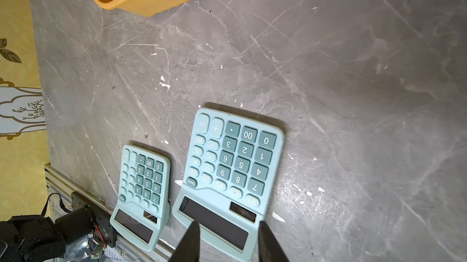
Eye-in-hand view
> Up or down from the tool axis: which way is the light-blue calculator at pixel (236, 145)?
down
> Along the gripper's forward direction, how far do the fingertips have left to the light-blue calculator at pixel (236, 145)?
0.121 m
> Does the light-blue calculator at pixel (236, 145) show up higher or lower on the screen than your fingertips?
higher
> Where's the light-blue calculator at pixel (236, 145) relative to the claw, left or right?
right
